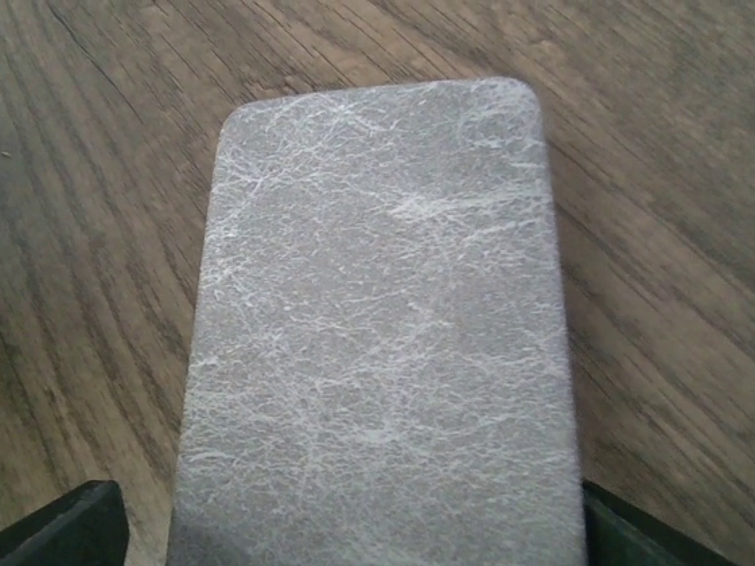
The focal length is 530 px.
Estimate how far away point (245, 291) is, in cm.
9.6
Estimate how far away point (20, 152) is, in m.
0.163
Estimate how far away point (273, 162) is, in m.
0.104
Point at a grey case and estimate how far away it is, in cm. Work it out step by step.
Location: (377, 491)
Edge pixels: (191, 360), (567, 360)
Apparent size = 567 - 191 = 376 px
Physical size ≈ 6.3 cm
Distance from the camera = focal length × physical size / apparent size = 530 × 6.3 / 376 = 8.9 cm
